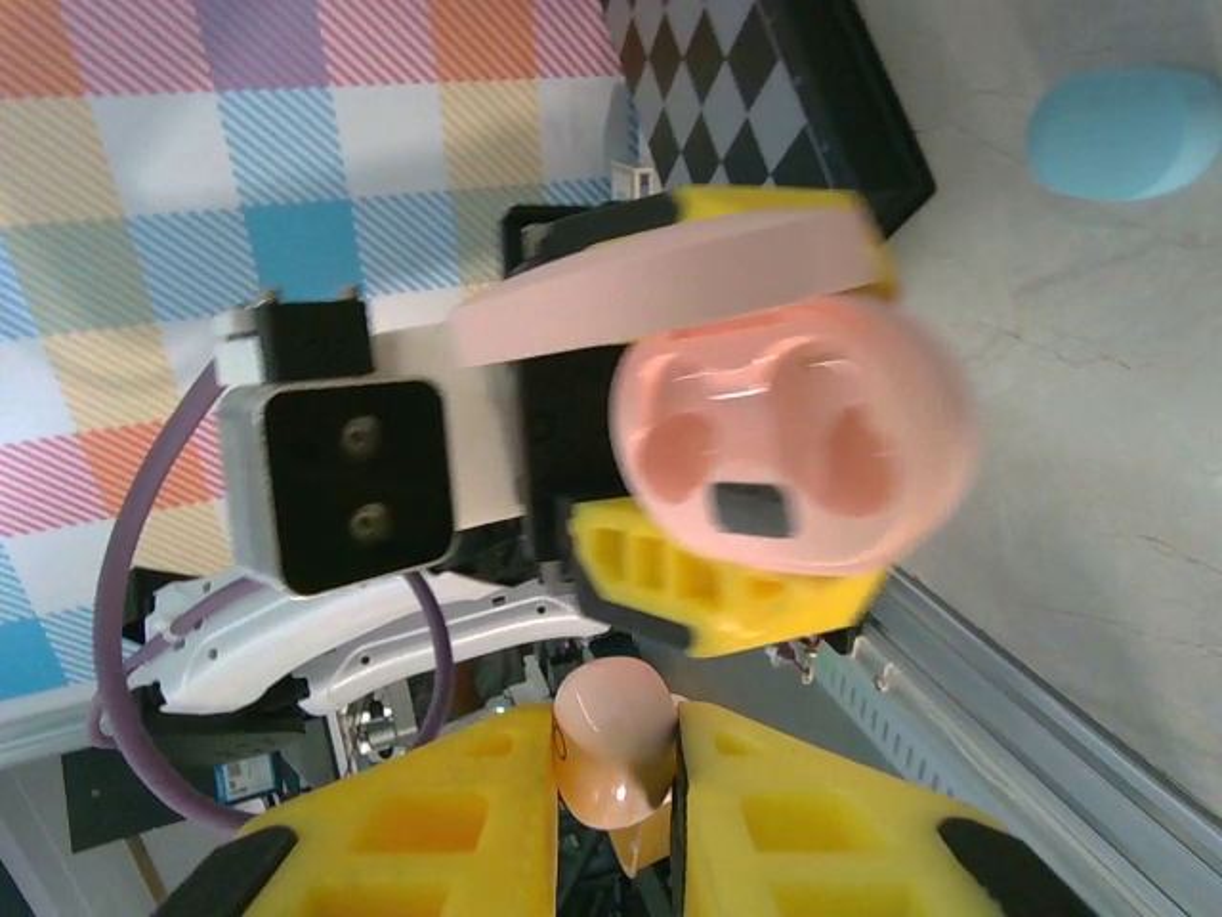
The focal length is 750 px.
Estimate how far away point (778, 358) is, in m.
0.104
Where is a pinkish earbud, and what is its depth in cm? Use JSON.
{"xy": [615, 742], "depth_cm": 8.2}
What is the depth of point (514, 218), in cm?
18.1
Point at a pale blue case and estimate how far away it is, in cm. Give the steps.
Location: (1129, 130)
Endpoints: (1123, 69), (1123, 201)
Size in pixels = 201 - 69 = 132 px
Physical size ≈ 4.1 cm
Distance = focal length × physical size / size in pixels = 750 × 4.1 / 132 = 23.3 cm
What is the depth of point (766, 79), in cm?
39.4
